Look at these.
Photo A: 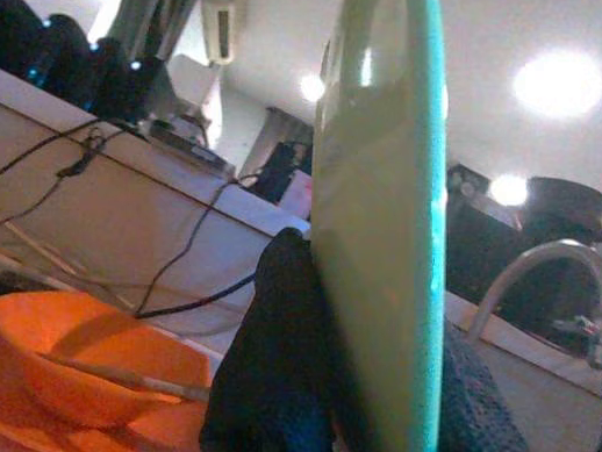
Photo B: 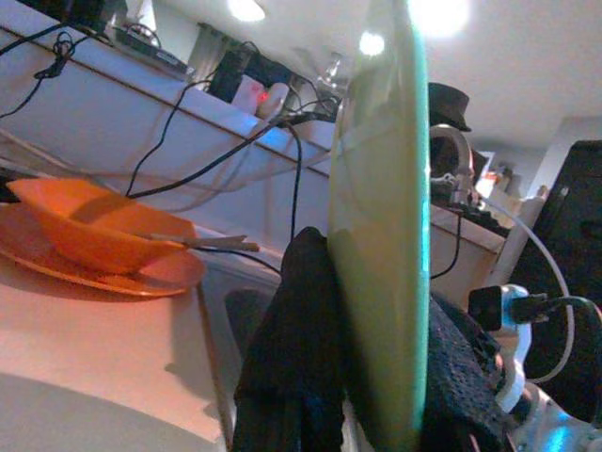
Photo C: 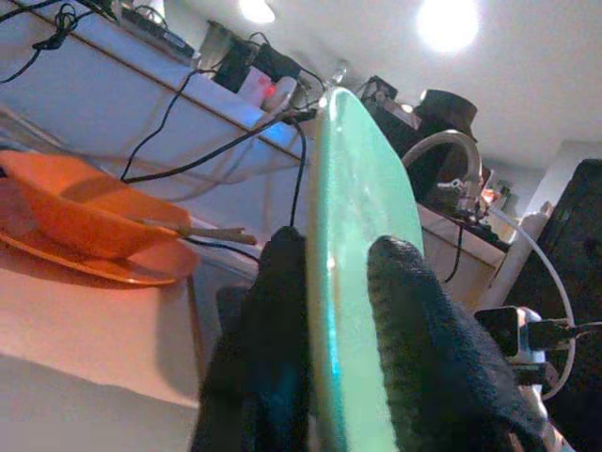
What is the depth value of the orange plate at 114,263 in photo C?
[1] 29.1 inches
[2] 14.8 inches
[2]
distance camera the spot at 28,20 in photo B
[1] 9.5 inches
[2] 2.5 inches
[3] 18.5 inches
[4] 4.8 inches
[3]
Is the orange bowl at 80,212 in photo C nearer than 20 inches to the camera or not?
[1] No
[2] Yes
[2]
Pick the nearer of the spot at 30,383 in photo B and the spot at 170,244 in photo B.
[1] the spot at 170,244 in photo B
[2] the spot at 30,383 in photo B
[2]
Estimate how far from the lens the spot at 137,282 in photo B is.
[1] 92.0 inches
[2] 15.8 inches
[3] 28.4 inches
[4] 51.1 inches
[2]
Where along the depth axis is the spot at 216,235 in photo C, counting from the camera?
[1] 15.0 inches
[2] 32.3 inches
[1]
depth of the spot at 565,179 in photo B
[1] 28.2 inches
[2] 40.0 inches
[1]
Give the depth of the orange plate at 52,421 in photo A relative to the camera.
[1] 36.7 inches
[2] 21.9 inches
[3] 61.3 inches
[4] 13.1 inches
[4]
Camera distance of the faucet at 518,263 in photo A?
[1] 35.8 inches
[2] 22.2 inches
[2]
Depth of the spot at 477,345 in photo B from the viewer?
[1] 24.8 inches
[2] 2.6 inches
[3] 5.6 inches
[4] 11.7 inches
[4]
